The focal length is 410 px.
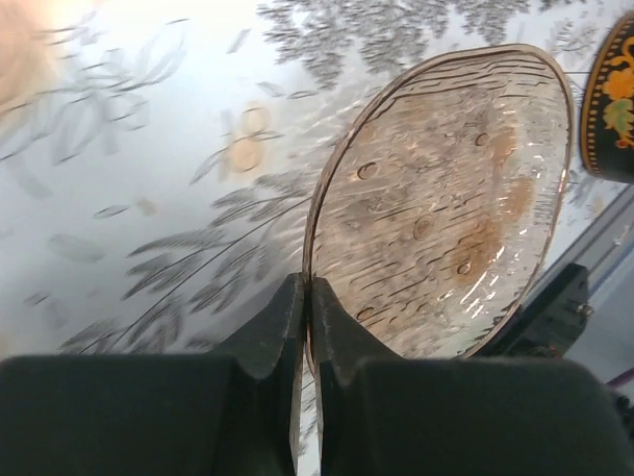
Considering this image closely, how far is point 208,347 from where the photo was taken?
142mm

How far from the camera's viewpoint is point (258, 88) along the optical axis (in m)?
0.126

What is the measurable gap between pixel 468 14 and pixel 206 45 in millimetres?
114

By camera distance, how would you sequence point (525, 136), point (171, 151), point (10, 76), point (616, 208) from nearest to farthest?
point (10, 76) < point (171, 151) < point (525, 136) < point (616, 208)

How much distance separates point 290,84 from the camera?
0.132 metres

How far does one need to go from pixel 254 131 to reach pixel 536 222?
0.187 m

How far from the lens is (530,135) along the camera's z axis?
213mm

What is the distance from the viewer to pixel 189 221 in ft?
0.412

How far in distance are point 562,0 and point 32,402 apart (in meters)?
0.254

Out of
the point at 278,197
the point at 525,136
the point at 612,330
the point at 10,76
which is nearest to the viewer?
the point at 10,76

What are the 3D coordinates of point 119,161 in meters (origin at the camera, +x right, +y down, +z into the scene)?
(-0.054, -0.021, 0.110)

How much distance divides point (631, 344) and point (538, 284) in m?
0.254

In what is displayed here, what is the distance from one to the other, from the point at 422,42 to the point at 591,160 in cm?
15.6

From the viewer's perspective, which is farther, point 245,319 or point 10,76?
point 245,319

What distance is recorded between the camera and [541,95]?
20.8 cm

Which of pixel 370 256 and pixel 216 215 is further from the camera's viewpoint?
pixel 370 256

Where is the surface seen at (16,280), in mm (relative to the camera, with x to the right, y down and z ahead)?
(-78, 11, 104)

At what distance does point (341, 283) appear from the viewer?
0.557ft

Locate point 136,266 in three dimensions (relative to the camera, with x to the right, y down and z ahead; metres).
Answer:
(-0.054, 0.008, 0.120)

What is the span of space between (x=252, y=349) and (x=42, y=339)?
71mm

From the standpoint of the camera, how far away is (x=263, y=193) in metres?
0.137

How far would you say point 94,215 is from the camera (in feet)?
0.361

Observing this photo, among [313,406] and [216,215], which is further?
[313,406]
